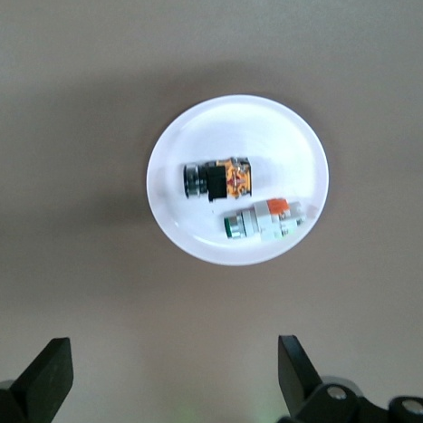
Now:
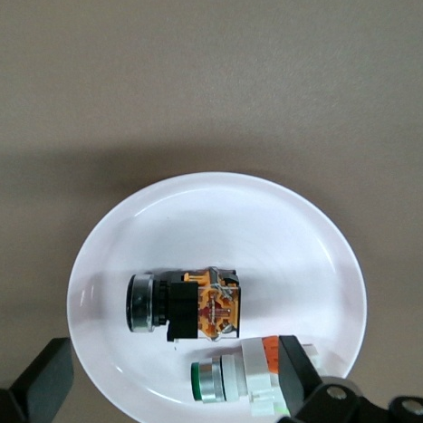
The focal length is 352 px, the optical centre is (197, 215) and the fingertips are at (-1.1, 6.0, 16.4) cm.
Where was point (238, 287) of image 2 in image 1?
[249, 166]
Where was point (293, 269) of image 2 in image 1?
[285, 155]
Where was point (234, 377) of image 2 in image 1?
[250, 221]
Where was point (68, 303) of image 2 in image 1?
[147, 186]
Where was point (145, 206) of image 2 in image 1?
[188, 121]
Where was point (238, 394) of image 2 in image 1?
[253, 231]
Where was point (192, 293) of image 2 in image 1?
[222, 173]
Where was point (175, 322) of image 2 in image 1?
[213, 189]
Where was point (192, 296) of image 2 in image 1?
[222, 174]
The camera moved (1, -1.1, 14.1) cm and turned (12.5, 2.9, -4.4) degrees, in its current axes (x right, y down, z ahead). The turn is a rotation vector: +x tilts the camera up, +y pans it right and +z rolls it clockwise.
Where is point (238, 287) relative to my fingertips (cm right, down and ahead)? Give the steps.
In image 1: (249, 166)
Lens distortion: small
With the camera's turn undone = (249, 166) rotated by (-12.5, -2.9, 4.4) degrees = (231, 247)
Disparity in y = 247 - 287 = -40 px
Pixels from centre = 247 - 215 = 32 px
Depth = (focal length * move down - pixels from centre * move ahead) / disparity = (352 * (-1.1) - 32 * 14.1) / (-40) = (-387.2 - 451.2) / (-40) = -838.4 / (-40) = 21.0 cm
Right of the camera = (x - centre x) * depth / focal length = (238 - 197) * 21.0 / 352 = 2.4 cm
Down from the camera = (y - centre y) * depth / focal length = (287 - 215) * 21.0 / 352 = 4.3 cm
From the fingertips = (right, down, depth) - fingertips = (2.4, 4.3, 21.0) - (-1.1, 6.0, 16.4) = (3.5, -1.7, 4.6) cm
Would closing now pinch that exact spot? no
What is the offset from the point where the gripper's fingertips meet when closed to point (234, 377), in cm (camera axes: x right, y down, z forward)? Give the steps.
In image 1: (250, 221)
Lens distortion: small
With the camera's turn undone = (250, 221) rotated by (-12.5, -2.9, 4.4) degrees = (229, 303)
Disparity in y = 303 - 377 = -74 px
Pixels from centre = 303 - 215 = 88 px
Depth = (focal length * move down - pixels from centre * move ahead) / disparity = (352 * (-1.1) - 88 * 14.1) / (-74) = (-387.2 - 1240.8) / (-74) = -1628 / (-74) = 22.0 cm
Right of the camera = (x - centre x) * depth / focal length = (234 - 197) * 22.0 / 352 = 2.3 cm
Down from the camera = (y - centre y) * depth / focal length = (377 - 215) * 22.0 / 352 = 10.1 cm
From the fingertips = (right, down, depth) - fingertips = (2.3, 10.1, 22.0) - (-1.1, 6.0, 16.4) = (3.4, 4.1, 5.6) cm
Would closing now pinch that exact spot? no
